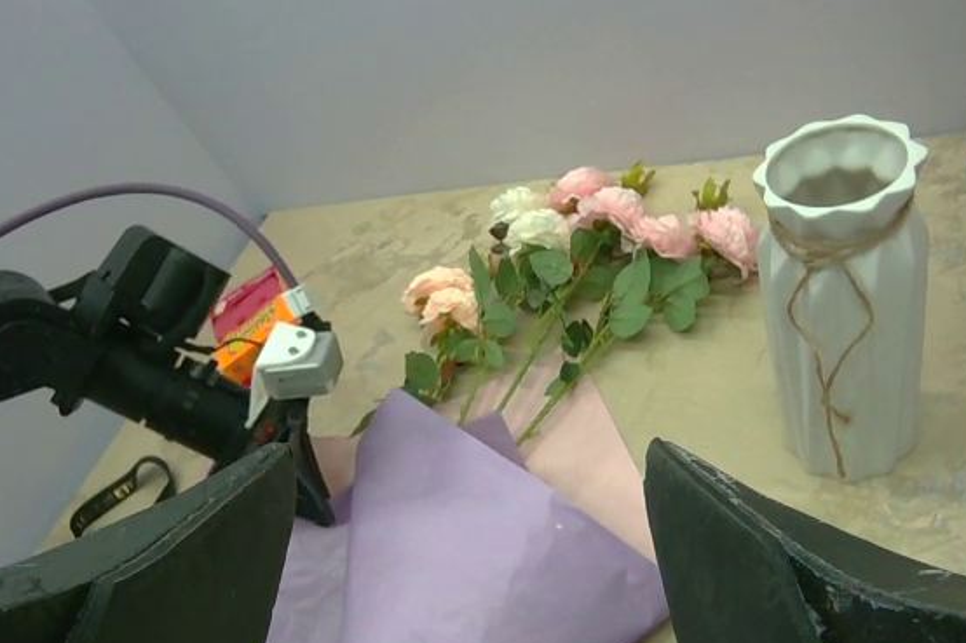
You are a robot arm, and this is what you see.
Operator question: is the vase @ [846, 237] to the gripper's left in this view?
[A] Yes
[B] No
[B]
How far is the vase @ [846, 237] in front of your fingers, counting only the direction they point?
[A] 6 inches
[B] 12 inches
[A]
